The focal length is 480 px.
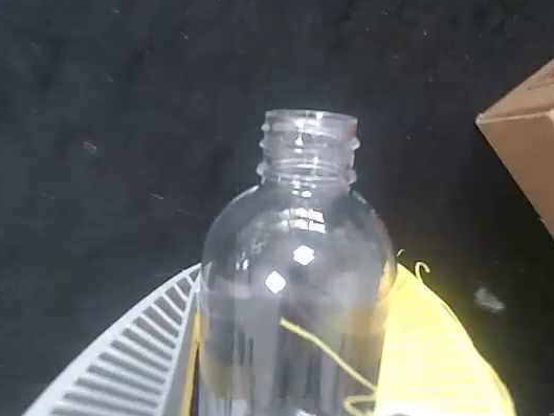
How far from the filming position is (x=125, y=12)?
0.19 m

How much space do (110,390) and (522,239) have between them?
17.1 cm

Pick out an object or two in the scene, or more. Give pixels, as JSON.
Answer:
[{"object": "clear bottle", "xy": [294, 311]}]

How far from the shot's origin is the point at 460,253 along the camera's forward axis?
0.20 metres

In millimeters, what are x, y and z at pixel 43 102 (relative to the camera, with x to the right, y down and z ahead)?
(-92, -42, 189)

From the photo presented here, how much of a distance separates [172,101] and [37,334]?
4.36 inches

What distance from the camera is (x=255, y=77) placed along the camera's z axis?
18.8 cm

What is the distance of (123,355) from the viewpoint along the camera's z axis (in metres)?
0.09

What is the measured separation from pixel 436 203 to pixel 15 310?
0.18m

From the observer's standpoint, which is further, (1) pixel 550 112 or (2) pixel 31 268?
(2) pixel 31 268

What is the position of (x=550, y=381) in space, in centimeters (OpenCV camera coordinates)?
(11.6, 7.4, 20.2)

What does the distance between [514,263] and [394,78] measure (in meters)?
0.09

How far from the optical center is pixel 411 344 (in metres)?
0.10

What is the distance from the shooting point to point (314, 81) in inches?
7.43

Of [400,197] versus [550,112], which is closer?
[550,112]

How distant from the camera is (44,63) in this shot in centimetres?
18.7

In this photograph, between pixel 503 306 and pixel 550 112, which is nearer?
pixel 550 112

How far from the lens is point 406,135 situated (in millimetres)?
191
